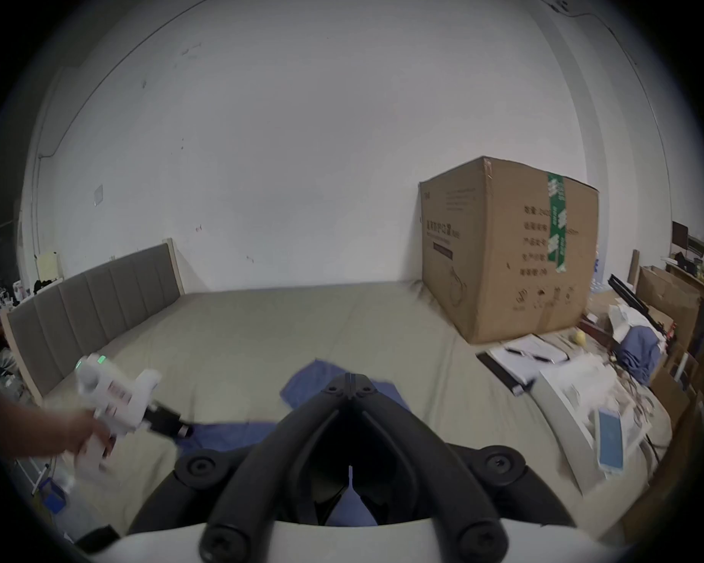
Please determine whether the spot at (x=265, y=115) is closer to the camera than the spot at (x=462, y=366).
no

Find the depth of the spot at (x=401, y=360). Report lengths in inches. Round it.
20 in

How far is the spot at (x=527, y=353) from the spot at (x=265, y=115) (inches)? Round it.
58 in

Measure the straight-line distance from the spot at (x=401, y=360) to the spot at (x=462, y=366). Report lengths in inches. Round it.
6 in

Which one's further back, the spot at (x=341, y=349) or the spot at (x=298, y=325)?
the spot at (x=298, y=325)

